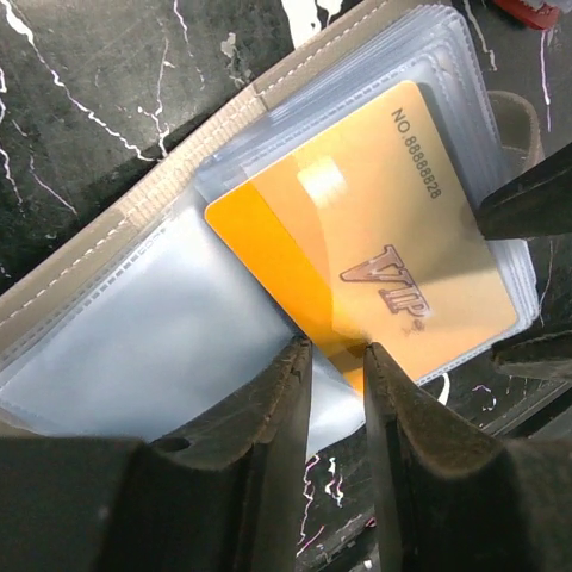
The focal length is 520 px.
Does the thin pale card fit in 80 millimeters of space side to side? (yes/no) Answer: yes
